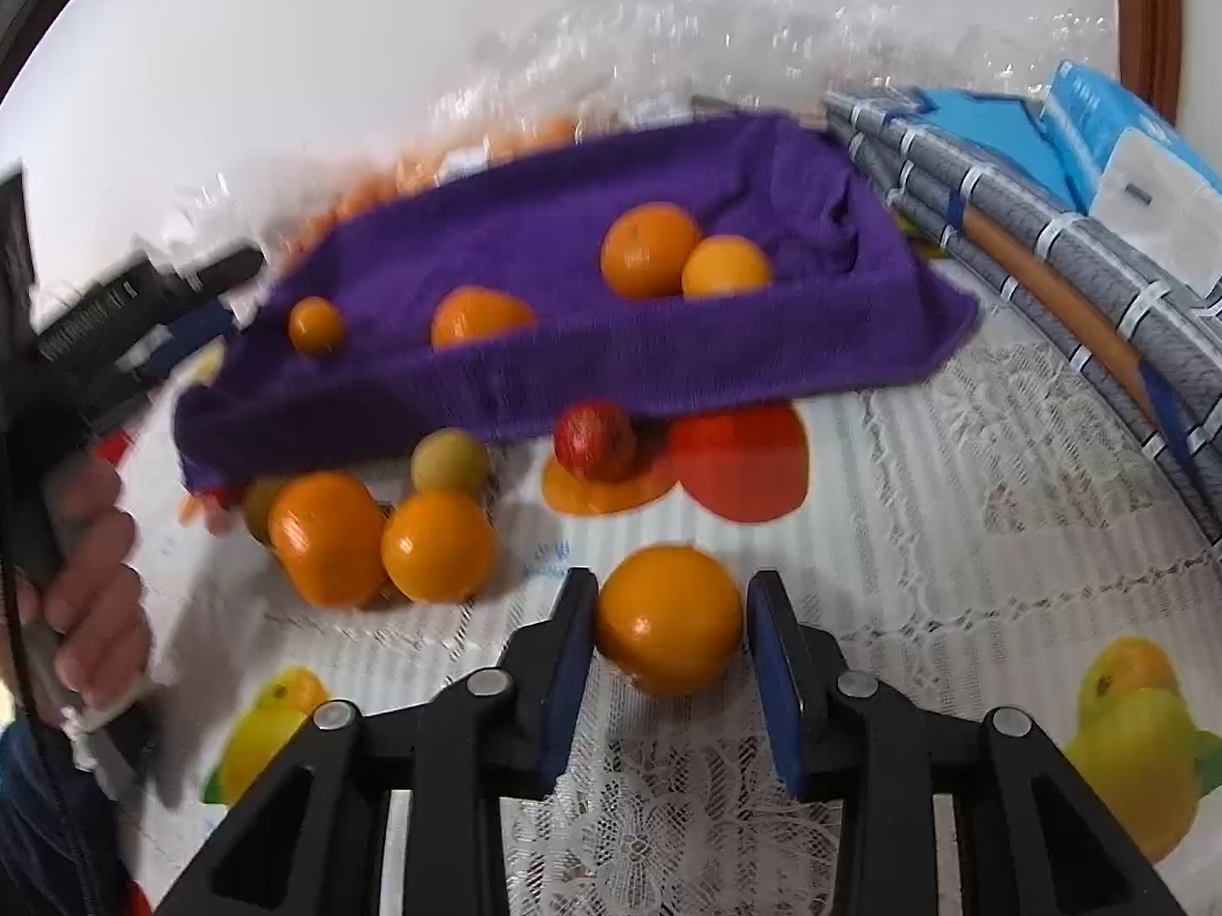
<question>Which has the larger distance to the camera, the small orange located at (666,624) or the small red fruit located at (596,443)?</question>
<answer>The small red fruit</answer>
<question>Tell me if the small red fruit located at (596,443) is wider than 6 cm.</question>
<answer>No</answer>
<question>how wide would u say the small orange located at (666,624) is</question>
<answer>3 cm</answer>
